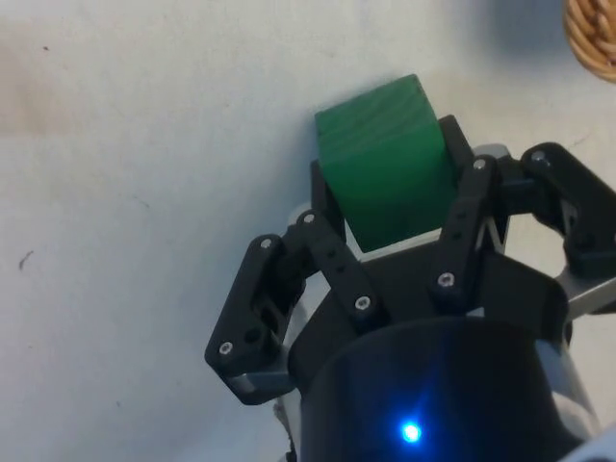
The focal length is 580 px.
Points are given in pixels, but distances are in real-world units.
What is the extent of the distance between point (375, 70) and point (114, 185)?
0.14m

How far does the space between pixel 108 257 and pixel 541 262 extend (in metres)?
0.25

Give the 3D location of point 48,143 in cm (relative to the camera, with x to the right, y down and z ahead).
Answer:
(-12.8, -4.8, 28.9)

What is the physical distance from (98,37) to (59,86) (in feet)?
0.10

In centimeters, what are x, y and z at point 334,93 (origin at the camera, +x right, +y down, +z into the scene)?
(1.2, -7.0, 27.9)

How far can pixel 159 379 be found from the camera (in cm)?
39.0

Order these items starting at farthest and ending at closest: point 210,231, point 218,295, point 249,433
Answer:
point 249,433 > point 218,295 > point 210,231

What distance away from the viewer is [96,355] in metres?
0.38

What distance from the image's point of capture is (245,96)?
278 mm

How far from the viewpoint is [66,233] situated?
0.32m

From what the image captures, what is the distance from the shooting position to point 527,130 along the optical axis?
29.5cm

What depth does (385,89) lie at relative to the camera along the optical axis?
0.27 meters

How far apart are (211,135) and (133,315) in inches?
5.19

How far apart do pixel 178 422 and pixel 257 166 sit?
213 millimetres

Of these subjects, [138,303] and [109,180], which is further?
[138,303]

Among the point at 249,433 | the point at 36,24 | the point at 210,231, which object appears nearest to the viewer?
the point at 36,24

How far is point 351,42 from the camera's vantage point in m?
0.27

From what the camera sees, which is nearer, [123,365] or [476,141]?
[476,141]

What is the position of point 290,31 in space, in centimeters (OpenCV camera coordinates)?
(-0.9, -9.4, 26.2)

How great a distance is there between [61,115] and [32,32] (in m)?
0.04

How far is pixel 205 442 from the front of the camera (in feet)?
1.41

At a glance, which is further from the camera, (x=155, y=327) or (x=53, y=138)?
(x=155, y=327)

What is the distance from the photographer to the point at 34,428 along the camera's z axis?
41.4cm
